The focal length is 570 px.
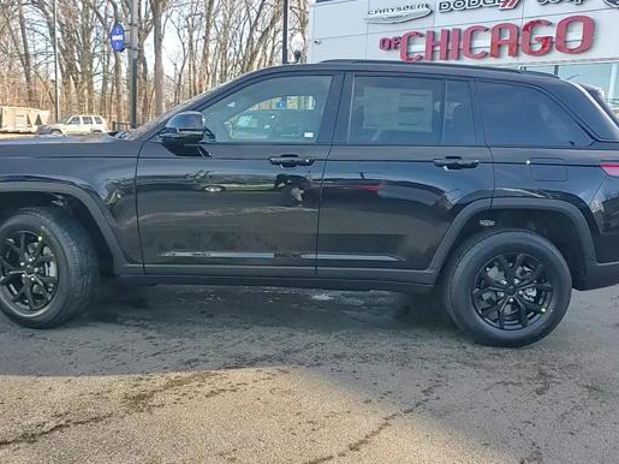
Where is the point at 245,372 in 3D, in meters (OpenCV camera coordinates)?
(-0.39, 0.86, 3.51)

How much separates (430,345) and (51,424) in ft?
8.20

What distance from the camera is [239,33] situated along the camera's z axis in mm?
47397

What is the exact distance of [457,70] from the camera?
4065mm

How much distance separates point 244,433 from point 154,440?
1.42 ft

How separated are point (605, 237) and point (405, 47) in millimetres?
18115

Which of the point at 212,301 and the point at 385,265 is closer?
the point at 385,265

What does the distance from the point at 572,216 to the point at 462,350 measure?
45.7 inches

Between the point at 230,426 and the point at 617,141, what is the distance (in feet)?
10.3

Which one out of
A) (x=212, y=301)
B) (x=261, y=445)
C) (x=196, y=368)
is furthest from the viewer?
(x=212, y=301)

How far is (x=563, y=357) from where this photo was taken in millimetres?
4031

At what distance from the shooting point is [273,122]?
3.93 m

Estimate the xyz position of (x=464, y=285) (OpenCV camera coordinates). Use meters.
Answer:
(1.06, 0.37, 4.01)

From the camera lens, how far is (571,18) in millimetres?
17043

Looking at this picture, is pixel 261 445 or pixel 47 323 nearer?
pixel 261 445

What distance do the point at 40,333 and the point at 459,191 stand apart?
305 centimetres

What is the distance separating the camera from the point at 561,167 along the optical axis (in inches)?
154

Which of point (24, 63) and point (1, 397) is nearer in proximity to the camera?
point (1, 397)

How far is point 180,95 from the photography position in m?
52.3

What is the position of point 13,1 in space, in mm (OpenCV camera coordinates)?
(-19106, -14878, 36083)

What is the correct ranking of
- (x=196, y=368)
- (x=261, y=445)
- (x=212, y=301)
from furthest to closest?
1. (x=212, y=301)
2. (x=196, y=368)
3. (x=261, y=445)

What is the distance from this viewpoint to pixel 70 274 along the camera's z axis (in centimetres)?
386

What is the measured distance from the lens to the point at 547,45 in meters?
17.6
